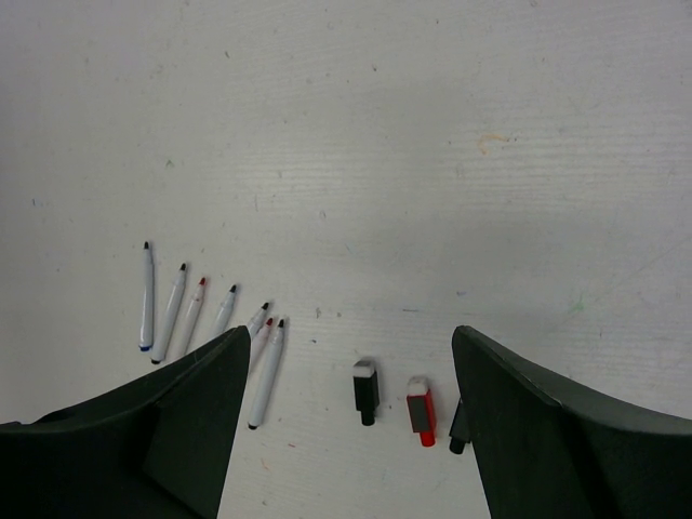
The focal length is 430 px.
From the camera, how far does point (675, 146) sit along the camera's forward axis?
20.4 cm

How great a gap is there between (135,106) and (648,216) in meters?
0.34

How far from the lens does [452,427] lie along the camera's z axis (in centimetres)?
25.0

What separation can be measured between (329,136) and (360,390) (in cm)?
16.1

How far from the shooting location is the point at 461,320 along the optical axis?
0.25 metres

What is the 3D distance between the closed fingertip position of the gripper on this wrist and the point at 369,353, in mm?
131

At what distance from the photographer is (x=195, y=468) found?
0.323 feet

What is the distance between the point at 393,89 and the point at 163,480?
0.23 metres

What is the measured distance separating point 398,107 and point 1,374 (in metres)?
0.46

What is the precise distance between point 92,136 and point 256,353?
22.1 cm

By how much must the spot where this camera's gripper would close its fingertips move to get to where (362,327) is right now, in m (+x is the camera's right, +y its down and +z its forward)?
(0.007, 0.021, 0.124)

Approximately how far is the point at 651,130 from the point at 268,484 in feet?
1.09

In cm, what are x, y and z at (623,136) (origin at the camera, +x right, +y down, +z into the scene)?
(13.5, -6.5, 21.1)

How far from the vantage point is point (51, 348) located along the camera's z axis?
1.270 feet

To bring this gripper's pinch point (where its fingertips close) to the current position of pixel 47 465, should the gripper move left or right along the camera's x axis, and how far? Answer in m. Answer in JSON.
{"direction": "left", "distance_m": 0.036}

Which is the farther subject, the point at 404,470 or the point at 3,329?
the point at 3,329

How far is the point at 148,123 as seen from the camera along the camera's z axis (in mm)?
316

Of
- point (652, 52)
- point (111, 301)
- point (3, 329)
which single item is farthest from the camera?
point (3, 329)

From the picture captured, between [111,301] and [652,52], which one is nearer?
[652,52]

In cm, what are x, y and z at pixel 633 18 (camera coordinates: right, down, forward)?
(13.5, -12.0, 20.4)

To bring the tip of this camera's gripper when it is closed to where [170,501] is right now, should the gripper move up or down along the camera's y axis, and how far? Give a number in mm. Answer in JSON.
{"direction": "down", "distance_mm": 30}

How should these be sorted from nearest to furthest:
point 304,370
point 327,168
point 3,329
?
point 327,168, point 304,370, point 3,329

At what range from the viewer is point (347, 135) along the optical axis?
0.860 feet

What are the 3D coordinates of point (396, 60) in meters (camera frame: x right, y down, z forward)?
(0.024, -0.120, 0.246)

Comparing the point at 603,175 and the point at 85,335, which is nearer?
the point at 603,175

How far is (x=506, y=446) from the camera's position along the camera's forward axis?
9.9cm

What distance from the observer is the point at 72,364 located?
1.244ft
